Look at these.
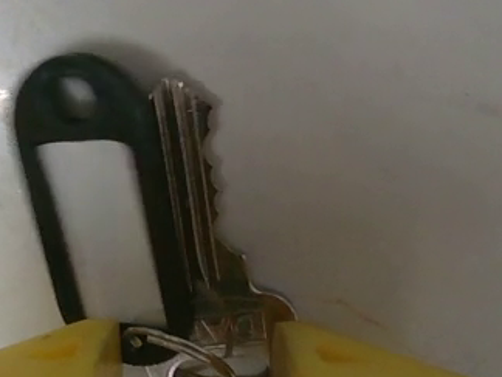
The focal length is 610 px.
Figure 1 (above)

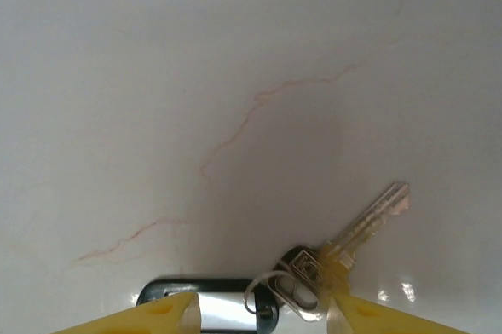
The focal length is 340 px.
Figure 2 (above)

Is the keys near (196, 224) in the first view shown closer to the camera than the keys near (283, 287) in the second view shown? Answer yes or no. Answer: Yes
